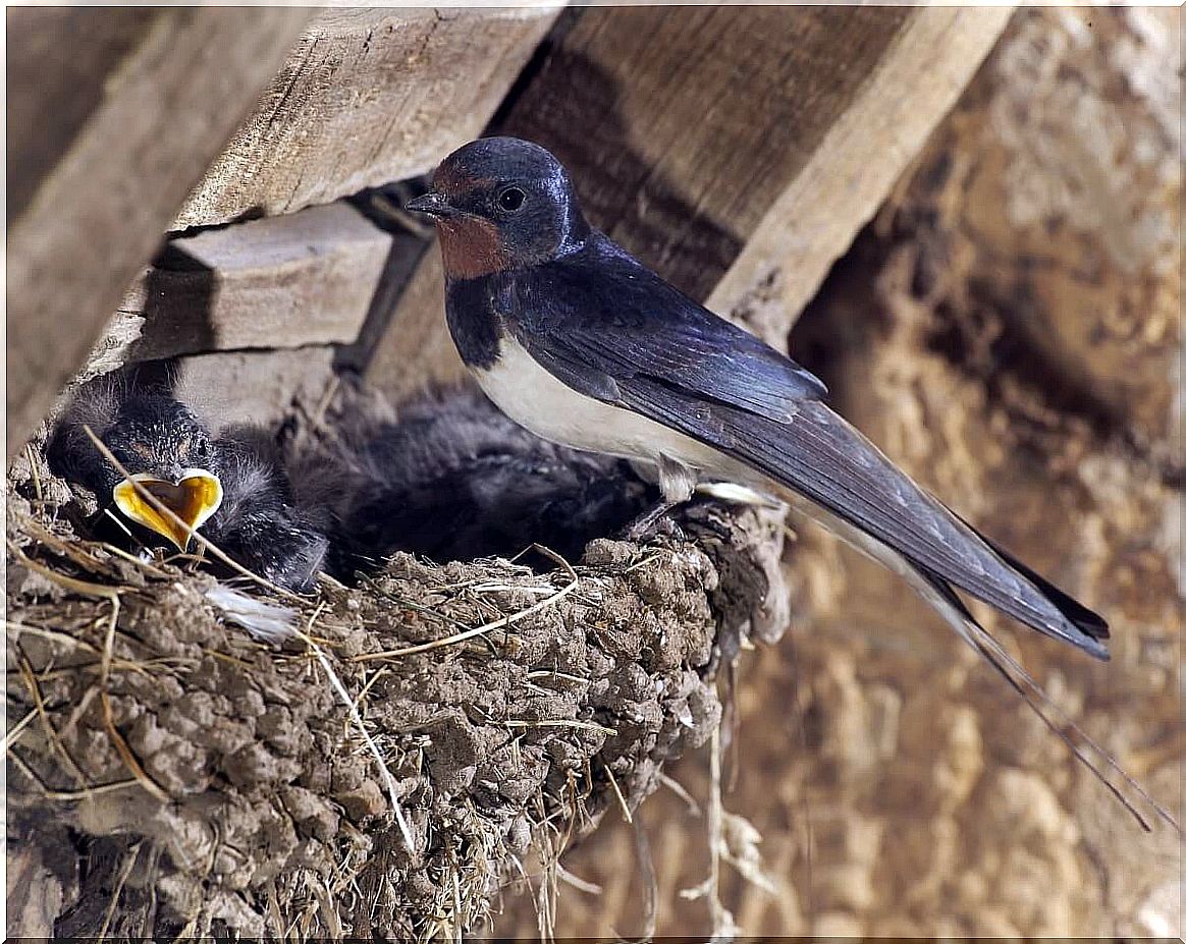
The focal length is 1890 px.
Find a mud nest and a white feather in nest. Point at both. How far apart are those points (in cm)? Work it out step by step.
Mud nest: pixel (352, 726), depth: about 35.2 cm
White feather in nest: pixel (254, 614), depth: about 34.9 cm
Difference in the image plane: about 2.7 cm
Depth difference = 35.2 - 34.9 = 0.3 cm
Total distance = sqrt(difference in the image plane^2 + depth difference^2) = sqrt(2.7^2 + 0.3^2) = 2.7 cm
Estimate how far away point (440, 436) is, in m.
0.51
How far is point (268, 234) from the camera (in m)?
0.47
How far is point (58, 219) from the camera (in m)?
0.27
